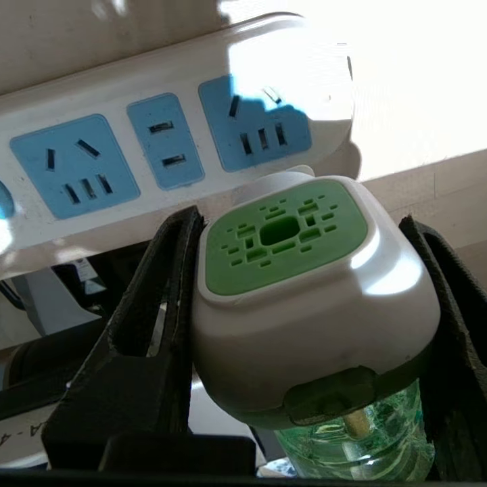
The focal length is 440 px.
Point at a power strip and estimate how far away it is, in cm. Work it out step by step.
Location: (7, 173)
Edge pixels: (89, 70), (130, 217)
Size in the image = √((130 − 89)² + (217 − 70)²) = 153 px
True size ≈ 5.6 cm
Distance from the camera = focal length × true size / size in the image = 440 × 5.6 / 153 = 16.1 cm
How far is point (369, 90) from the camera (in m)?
0.184
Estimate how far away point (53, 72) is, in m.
0.164
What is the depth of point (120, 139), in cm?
15.8
